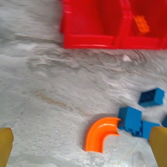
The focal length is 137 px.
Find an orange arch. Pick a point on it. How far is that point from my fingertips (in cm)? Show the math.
Where the fingertips would meet: pixel (80, 135), depth ≈ 9.3 cm
Orange arch: pixel (101, 134), depth ≈ 25.0 cm
Ahead = object depth - fingertip depth = 25.0 - 9.3 = 15.7 cm
Right of the fingertips ≈ 4.1 cm
Down from the fingertips ≈ 5.7 cm
Total distance = √(ahead² + right² + down²) = √(15.7² + 4.1² + 5.7²) = 17.2 cm
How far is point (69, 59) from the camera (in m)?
0.287
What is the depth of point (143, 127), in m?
0.253
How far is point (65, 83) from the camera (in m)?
0.271
